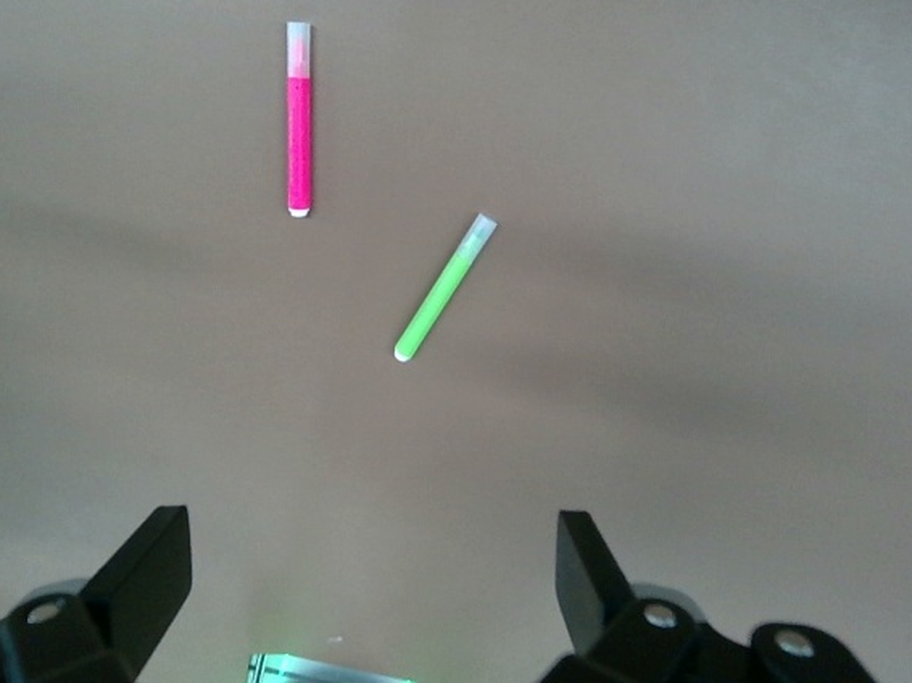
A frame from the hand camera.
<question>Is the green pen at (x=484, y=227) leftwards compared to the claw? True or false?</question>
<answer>false</answer>
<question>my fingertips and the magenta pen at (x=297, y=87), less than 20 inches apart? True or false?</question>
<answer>true</answer>
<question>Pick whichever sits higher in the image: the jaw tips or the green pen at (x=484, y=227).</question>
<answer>the green pen at (x=484, y=227)</answer>
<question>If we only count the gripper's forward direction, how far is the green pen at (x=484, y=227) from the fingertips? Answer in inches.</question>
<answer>12.2</answer>
